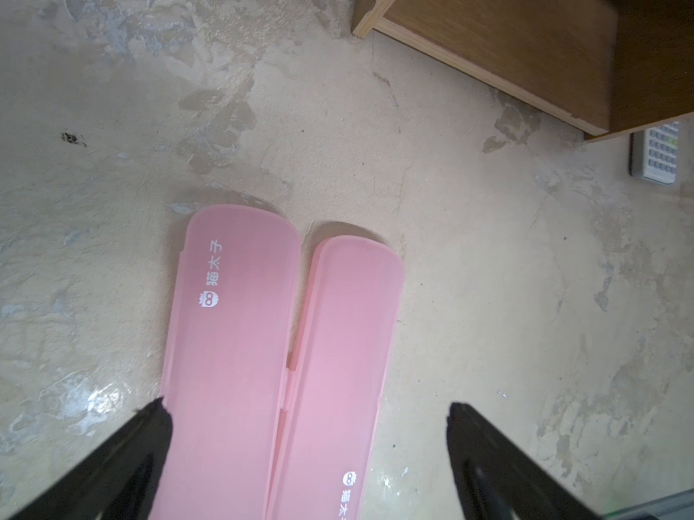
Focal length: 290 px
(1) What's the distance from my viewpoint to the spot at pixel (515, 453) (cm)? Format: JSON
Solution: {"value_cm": 8}
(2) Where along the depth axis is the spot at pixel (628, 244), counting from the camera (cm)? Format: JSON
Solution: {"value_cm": 42}
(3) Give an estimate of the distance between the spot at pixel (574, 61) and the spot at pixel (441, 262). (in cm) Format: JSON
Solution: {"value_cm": 24}
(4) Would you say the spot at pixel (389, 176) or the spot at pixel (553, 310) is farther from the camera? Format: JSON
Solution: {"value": "spot at pixel (553, 310)"}
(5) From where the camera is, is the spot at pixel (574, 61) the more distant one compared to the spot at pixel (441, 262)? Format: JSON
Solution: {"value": true}
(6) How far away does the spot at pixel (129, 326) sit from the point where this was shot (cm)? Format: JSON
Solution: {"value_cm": 16}
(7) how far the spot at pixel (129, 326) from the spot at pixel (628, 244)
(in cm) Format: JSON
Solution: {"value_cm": 56}
